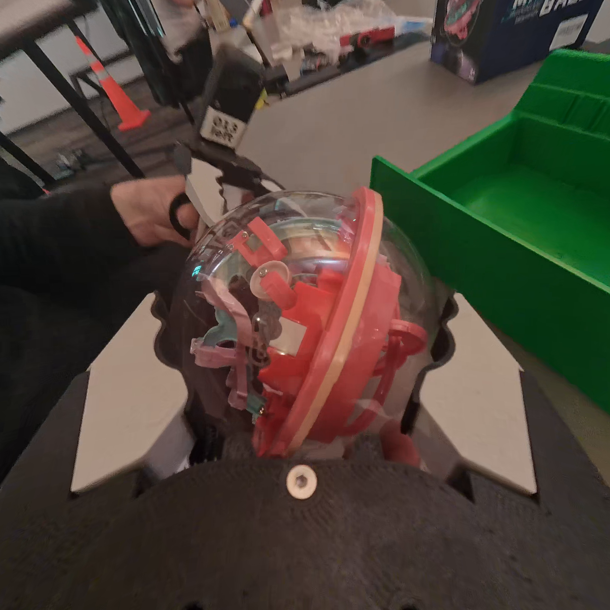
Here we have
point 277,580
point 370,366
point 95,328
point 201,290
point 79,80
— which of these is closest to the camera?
point 277,580

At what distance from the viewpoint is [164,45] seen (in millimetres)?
1514

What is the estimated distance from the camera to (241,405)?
4.06 inches

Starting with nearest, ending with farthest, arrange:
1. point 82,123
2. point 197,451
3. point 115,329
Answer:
point 197,451 → point 115,329 → point 82,123

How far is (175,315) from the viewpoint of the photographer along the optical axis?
11.9 cm

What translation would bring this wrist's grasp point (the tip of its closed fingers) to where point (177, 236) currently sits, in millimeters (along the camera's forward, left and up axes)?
(145, 149, 64)

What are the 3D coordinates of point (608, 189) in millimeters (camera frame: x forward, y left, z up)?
(258, -306, 116)

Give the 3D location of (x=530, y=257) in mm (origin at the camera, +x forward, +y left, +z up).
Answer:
(151, -133, 28)

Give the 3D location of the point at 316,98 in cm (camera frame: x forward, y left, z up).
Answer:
(55.1, -2.6, 44.4)

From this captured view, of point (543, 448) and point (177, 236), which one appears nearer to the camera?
point (543, 448)

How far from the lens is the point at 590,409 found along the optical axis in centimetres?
18.3

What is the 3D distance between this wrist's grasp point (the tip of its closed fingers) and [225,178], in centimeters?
16.9

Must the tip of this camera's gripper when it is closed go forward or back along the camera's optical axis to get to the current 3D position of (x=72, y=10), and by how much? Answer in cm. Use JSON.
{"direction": "forward", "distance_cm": 30.4}

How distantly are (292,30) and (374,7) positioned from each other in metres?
0.247

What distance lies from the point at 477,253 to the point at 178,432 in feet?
0.699

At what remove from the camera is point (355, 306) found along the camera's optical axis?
0.085 m

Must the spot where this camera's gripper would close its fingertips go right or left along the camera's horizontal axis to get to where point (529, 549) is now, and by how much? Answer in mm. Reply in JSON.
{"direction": "right", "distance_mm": 39}

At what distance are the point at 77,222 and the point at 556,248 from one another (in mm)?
499

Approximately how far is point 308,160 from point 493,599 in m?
0.492

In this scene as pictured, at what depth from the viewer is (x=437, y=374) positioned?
78 millimetres

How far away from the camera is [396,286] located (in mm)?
96

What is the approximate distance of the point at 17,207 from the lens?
0.278 metres

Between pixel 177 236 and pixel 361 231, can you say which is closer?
pixel 361 231

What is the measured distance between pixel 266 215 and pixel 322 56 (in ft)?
2.751

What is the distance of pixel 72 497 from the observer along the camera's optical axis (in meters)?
0.050

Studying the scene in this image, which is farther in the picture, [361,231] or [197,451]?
[197,451]

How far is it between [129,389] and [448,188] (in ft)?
1.189
